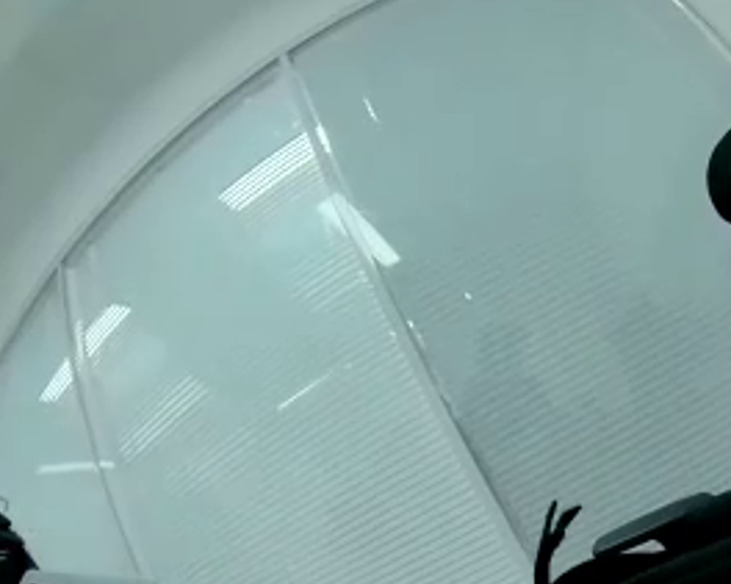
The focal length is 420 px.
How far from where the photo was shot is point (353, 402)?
1108mm

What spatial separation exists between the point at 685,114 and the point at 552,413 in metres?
0.93

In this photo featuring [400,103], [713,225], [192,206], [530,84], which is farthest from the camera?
[192,206]

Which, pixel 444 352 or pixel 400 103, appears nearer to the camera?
pixel 444 352

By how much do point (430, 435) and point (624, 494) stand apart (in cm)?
49.5

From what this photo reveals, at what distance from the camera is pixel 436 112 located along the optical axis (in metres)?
1.29

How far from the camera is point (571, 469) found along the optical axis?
0.81 metres

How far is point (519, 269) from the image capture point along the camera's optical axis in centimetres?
101.7

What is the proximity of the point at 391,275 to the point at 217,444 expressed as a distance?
0.72m

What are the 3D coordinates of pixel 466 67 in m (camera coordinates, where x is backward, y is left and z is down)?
(-1.308, -0.260, -0.709)

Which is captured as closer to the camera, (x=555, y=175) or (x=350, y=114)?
(x=555, y=175)

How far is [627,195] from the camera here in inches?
37.67

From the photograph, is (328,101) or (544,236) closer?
(544,236)

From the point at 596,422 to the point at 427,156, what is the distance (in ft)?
2.85

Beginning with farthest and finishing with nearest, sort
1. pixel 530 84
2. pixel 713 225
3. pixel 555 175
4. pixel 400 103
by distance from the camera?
pixel 400 103
pixel 530 84
pixel 555 175
pixel 713 225

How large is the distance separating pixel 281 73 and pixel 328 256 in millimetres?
843

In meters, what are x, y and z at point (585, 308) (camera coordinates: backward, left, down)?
(-0.912, -0.507, 0.019)

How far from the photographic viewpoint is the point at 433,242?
114.6 centimetres

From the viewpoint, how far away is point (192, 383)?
139.5 centimetres

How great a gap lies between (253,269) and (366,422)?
609 millimetres

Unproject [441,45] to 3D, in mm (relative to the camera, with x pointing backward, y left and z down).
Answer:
(-1386, -188, -816)

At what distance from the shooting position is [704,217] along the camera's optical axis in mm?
850

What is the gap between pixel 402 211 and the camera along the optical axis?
3.997 ft
